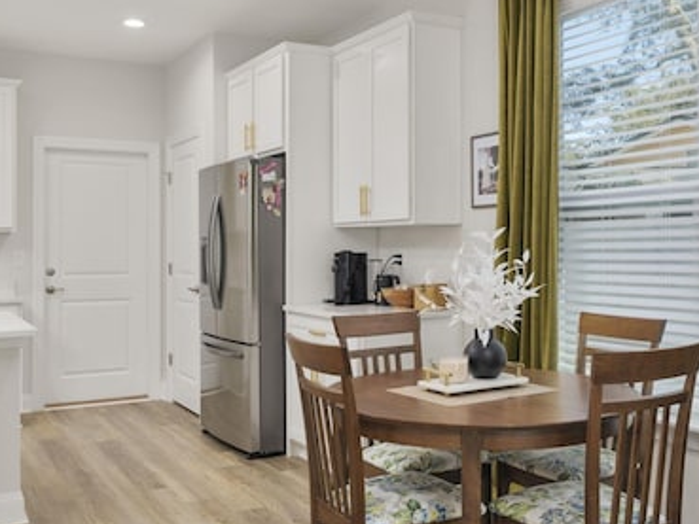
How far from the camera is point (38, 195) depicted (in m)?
6.49

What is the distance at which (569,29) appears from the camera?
3655 millimetres

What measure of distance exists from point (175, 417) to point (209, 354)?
0.93m

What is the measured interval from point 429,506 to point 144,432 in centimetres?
363

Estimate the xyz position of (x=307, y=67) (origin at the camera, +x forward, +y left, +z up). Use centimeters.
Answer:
(497, 25, 116)

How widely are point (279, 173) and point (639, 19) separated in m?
2.30

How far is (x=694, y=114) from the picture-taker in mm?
3096

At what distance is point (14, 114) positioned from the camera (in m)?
6.11

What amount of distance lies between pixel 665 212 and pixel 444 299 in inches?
55.0

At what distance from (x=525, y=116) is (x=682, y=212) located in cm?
88

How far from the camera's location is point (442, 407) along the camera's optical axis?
2.46 metres

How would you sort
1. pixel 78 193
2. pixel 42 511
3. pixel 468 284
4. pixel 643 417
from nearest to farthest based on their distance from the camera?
pixel 643 417 → pixel 468 284 → pixel 42 511 → pixel 78 193

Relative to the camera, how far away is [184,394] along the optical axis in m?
6.46

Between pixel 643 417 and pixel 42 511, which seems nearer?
pixel 643 417

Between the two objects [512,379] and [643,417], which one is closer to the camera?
[643,417]

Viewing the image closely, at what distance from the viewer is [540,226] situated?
362cm

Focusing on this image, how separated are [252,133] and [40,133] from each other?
6.81 feet

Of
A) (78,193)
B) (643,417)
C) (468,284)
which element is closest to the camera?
(643,417)

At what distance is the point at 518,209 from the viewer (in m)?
3.74

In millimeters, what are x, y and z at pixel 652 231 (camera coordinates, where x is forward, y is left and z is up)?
(3286, -1215, 121)

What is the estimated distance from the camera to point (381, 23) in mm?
4845

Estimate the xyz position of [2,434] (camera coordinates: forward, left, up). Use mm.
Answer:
(3843, 1532, -762)

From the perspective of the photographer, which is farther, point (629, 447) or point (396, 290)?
point (396, 290)
